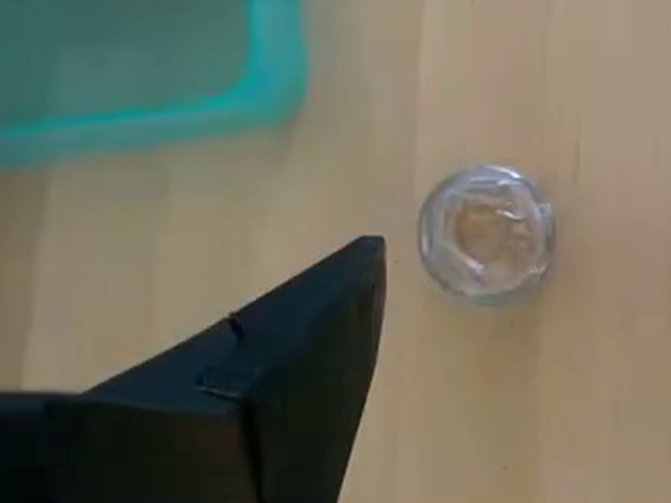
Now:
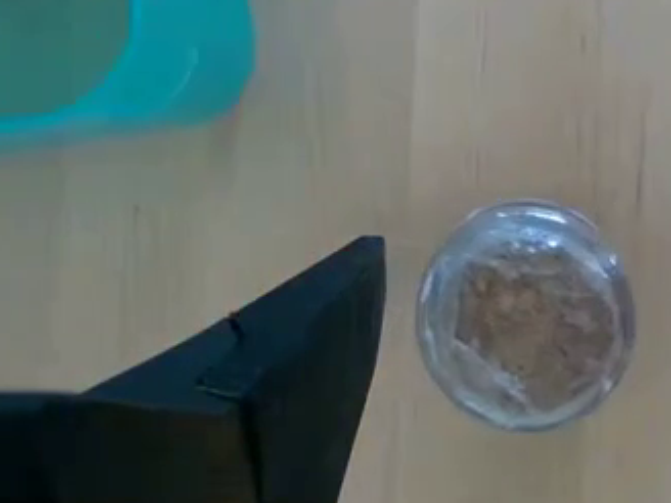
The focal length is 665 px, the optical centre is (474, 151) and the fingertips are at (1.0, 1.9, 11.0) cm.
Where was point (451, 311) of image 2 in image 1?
[439, 225]
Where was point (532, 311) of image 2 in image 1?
[491, 224]
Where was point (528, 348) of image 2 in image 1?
[488, 245]
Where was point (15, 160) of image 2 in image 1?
[141, 151]
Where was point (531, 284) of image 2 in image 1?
[491, 208]
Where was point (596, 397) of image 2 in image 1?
[530, 278]
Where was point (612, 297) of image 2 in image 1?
[541, 222]
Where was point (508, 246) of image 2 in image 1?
[476, 185]
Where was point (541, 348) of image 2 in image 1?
[496, 245]
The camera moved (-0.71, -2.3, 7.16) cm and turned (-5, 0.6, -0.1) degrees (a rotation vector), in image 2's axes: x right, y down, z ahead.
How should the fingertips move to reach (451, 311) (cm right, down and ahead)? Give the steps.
In image 1: (439, 225)
Lens distortion: small
Corrected for the turn = (439, 225) rotated by (5, -0.6, 0.1) degrees = (432, 167)
Disparity in y = 167 - 311 = -144 px
Pixels from centre = 167 - 151 = 16 px
Depth = (focal length * move down - pixels from centre * move ahead) / disparity = (665 * (-2.3) - 16 * 7.16) / (-144) = (-1529.5 - 114.56) / (-144) = -1644.06 / (-144) = 11.4 cm
Right of the camera = (x - centre x) * depth / focal length = (451 - 474) * 11.4 / 665 = -0.4 cm
Down from the camera = (y - centre y) * depth / focal length = (311 - 151) * 11.4 / 665 = 2.7 cm
From the fingertips = (right, down, depth) - fingertips = (-0.4, 2.7, 11.4) - (1.0, 1.9, 11.0) = (-1.4, 0.8, 0.4) cm
Between the fingers? yes
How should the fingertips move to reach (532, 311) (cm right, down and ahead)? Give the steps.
In image 1: (491, 224)
Lens distortion: small
Corrected for the turn = (491, 224) rotated by (5, -0.6, 0.1) degrees = (484, 166)
Disparity in y = 166 - 311 = -145 px
Pixels from centre = 166 - 151 = 15 px
Depth = (focal length * move down - pixels from centre * move ahead) / disparity = (665 * (-2.3) - 15 * 7.16) / (-145) = (-1529.5 - 107.4) / (-145) = -1636.9 / (-145) = 11.3 cm
Right of the camera = (x - centre x) * depth / focal length = (532 - 474) * 11.3 / 665 = 1.0 cm
Down from the camera = (y - centre y) * depth / focal length = (311 - 151) * 11.3 / 665 = 2.7 cm
From the fingertips = (right, down, depth) - fingertips = (1.0, 2.7, 11.3) - (1.0, 1.9, 11.0) = (0.0, 0.8, 0.3) cm
Between the fingers? yes
